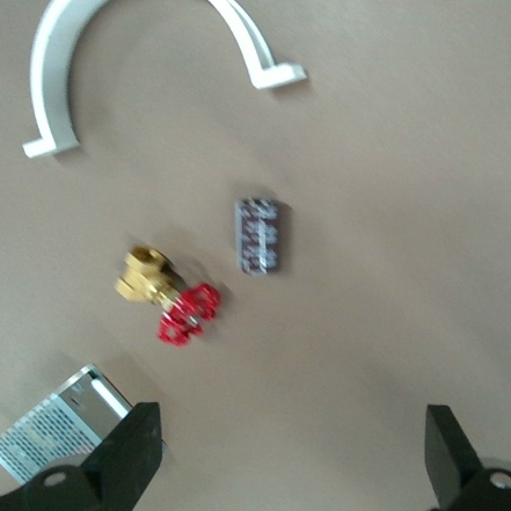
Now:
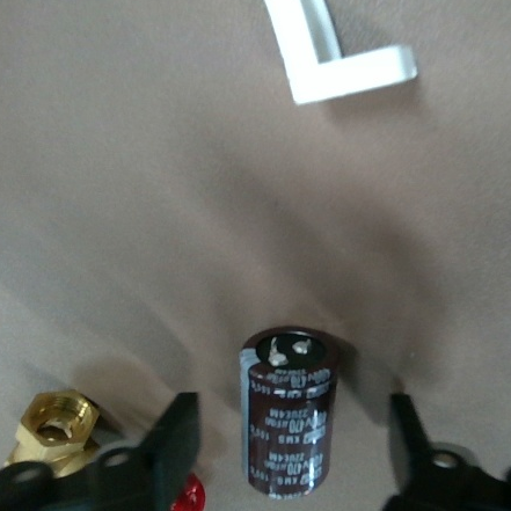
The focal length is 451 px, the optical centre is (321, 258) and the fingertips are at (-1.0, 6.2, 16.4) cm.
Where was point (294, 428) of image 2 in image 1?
[261, 233]
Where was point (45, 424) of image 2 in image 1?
[142, 253]
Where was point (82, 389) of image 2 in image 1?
[156, 246]
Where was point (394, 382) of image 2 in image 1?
[311, 224]
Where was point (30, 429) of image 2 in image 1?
[134, 255]
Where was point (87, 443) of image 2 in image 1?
[162, 269]
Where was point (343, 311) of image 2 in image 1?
[283, 187]
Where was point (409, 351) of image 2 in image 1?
[314, 206]
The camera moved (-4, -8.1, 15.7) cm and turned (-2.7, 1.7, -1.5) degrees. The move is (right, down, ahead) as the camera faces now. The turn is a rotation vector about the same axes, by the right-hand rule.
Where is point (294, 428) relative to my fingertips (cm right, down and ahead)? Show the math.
Match in image 1: (261, 233)
Lens distortion: small
With the camera's turn undone = (261, 233) rotated by (2.7, -1.7, 1.5) degrees = (248, 210)
Parallax in y = 210 - 428 = -218 px
Pixels from centre = 210 - 258 = -48 px
Depth = (focal length × move down - pixels from centre × move ahead) / parallax = (451 × (-8.1) - (-48) × 15.7) / (-218) = (-3653.1 - (-753.6)) / (-218) = -2899.5 / (-218) = 13.3 cm
Right of the camera = (x - centre x) × depth / focal length = (294 - 321) × 13.3 / 451 = -0.8 cm
Down from the camera = (y - centre y) × depth / focal length = (428 - 258) × 13.3 / 451 = 5.0 cm
From the fingertips = (right, down, depth) - fingertips = (-0.8, 5.0, 13.3) - (-1.0, 6.2, 16.4) = (0.2, -1.2, -3.1) cm
Between the fingers? maybe
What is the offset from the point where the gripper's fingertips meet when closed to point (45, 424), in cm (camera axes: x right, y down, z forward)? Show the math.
Match in image 1: (142, 253)
Lens distortion: small
With the camera's turn undone = (142, 253) rotated by (2.7, -1.7, 1.5) degrees = (126, 227)
Parallax in y = 227 - 424 = -197 px
Pixels from centre = 227 - 258 = -31 px
Depth = (focal length × move down - pixels from centre × move ahead) / parallax = (451 × (-8.1) - (-31) × 15.7) / (-197) = (-3653.1 - (-486.7)) / (-197) = -3166.4 / (-197) = 16.1 cm
Right of the camera ≈ -10.0 cm
Down from the camera ≈ 6.0 cm
From the fingertips = (right, down, depth) - fingertips = (-10.0, 6.0, 16.1) - (-1.0, 6.2, 16.4) = (-9.0, -0.2, -0.3) cm
Between the fingers? no
